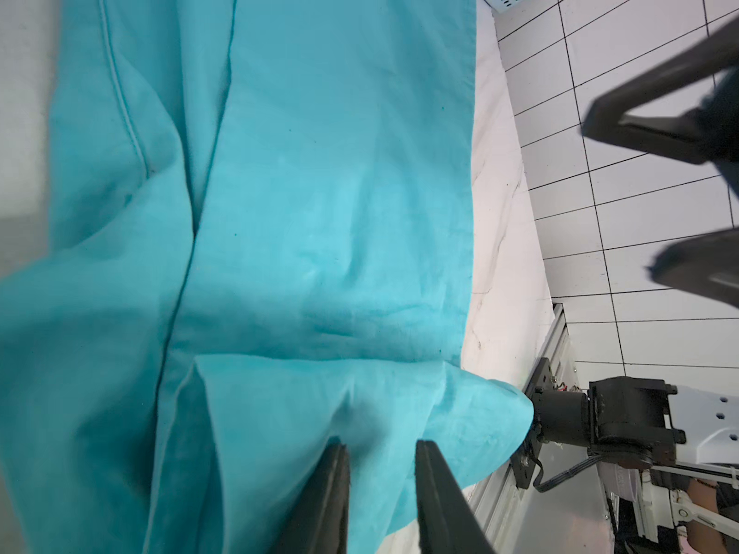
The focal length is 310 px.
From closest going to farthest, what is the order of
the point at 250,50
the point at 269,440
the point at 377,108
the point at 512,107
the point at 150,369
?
the point at 269,440 → the point at 150,369 → the point at 250,50 → the point at 377,108 → the point at 512,107

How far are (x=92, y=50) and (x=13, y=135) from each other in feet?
0.124

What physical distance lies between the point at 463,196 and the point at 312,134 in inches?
5.97

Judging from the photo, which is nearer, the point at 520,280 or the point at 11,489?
the point at 11,489

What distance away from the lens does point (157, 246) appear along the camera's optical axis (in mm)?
112

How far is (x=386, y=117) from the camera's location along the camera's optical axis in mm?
210

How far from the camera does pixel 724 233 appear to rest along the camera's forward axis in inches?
5.11

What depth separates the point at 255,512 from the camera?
65 mm

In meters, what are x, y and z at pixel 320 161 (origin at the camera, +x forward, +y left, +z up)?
(0.167, 0.026, 0.058)

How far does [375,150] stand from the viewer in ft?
0.648

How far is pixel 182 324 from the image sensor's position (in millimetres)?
117

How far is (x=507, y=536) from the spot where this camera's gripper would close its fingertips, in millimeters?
380

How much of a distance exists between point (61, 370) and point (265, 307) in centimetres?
6.6

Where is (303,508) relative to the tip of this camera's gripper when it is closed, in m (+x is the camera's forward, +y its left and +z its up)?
(-0.025, 0.015, 0.001)

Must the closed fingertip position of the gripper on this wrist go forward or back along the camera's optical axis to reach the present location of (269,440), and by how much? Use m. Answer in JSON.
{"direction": "back", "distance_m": 0.018}

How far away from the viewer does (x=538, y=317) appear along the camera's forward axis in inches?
21.70

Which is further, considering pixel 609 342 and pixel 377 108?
pixel 609 342

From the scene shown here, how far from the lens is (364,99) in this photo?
19.5 cm

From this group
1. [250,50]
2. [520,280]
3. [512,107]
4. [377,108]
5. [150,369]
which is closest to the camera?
[150,369]

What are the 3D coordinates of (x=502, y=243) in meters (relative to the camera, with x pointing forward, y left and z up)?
(0.468, -0.200, 0.048)

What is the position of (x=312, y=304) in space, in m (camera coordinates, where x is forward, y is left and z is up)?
(0.157, 0.028, -0.013)

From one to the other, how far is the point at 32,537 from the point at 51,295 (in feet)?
0.204

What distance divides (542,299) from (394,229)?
1.631ft

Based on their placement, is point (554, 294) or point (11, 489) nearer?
point (11, 489)

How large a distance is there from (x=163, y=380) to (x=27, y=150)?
0.086m

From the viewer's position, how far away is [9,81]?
10.3cm

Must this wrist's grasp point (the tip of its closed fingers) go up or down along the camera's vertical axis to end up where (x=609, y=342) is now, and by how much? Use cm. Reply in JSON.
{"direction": "down", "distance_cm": 7.3}
